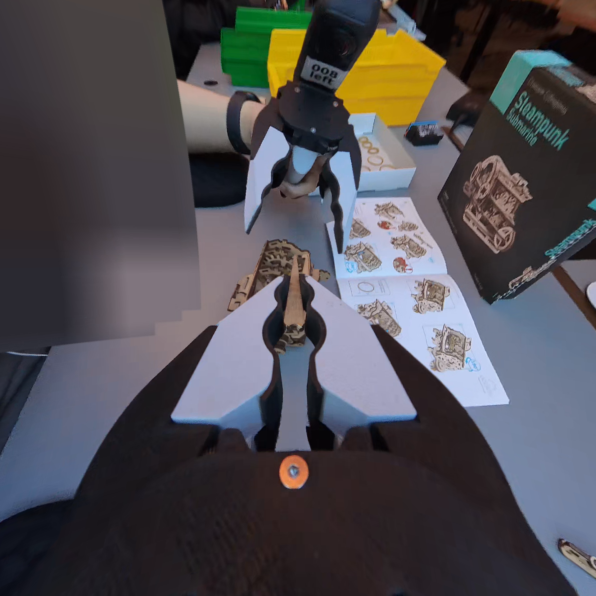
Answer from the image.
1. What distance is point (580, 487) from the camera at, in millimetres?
202
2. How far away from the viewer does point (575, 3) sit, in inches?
53.7
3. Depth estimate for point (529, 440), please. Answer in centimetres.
21.9
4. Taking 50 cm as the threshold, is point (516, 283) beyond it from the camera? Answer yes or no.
no
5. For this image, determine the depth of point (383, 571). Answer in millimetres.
39
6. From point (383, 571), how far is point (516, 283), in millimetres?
306
